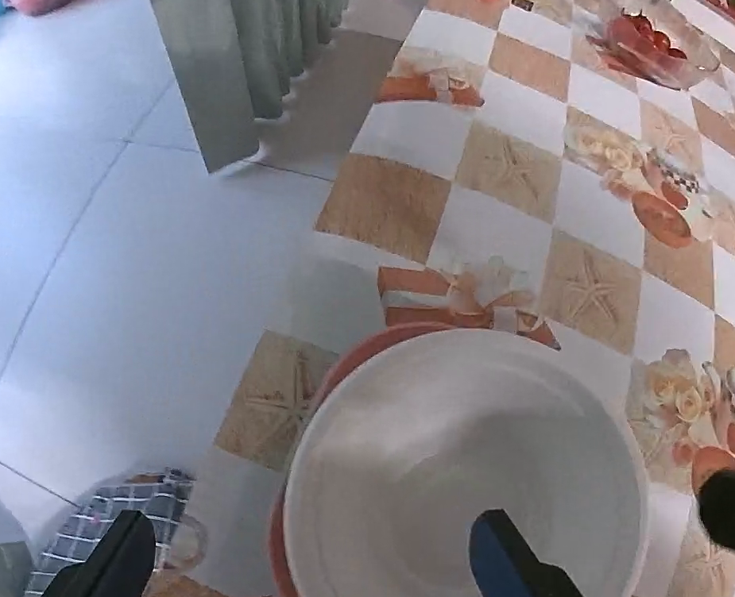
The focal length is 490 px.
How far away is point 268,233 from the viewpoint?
90.6cm

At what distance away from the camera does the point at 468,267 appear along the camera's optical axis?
0.26 metres

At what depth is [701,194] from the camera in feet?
1.04

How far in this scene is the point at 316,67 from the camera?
44.22 inches

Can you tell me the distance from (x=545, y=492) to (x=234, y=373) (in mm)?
677

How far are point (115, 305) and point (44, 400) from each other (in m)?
0.22

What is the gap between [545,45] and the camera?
1.196 feet

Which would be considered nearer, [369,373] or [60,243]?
[369,373]

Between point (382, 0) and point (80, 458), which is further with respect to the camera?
point (382, 0)

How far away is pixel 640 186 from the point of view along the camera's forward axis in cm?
30.8

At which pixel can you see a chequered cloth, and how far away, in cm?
[75,532], 58.9 cm

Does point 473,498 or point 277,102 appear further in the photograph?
point 277,102

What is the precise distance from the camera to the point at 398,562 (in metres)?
0.18

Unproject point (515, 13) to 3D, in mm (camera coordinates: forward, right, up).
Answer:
(381, 140, 266)

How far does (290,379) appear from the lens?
22.6 cm

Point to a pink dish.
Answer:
[352, 356]

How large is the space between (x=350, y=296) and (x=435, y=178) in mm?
95

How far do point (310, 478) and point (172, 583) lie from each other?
10.0cm

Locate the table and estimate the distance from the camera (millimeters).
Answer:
[602,182], 303 millimeters

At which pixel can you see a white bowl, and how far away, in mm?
[451,483], 193 mm

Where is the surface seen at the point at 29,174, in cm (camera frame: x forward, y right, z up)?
(93.7, -78.0, 33.7)
